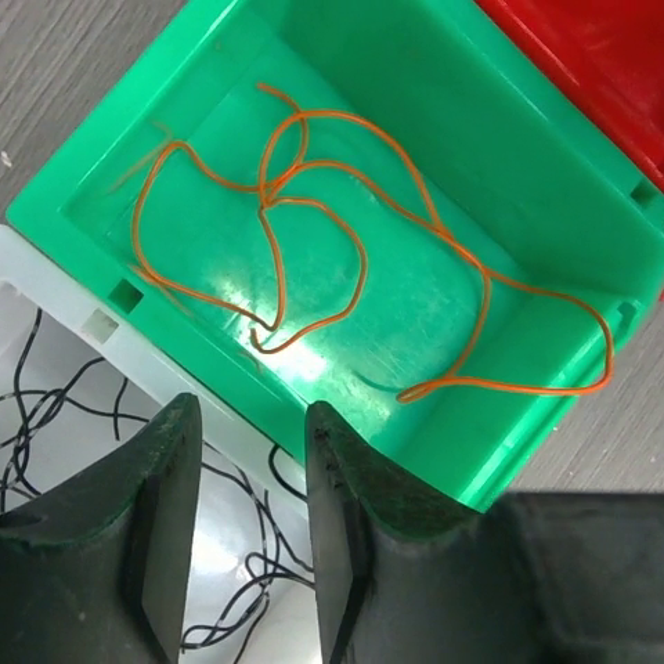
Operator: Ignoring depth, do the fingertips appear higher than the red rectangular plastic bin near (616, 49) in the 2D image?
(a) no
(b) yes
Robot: a
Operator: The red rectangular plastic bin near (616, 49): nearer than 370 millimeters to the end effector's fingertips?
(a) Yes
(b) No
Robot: a
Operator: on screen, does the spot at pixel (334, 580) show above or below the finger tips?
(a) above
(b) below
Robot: b
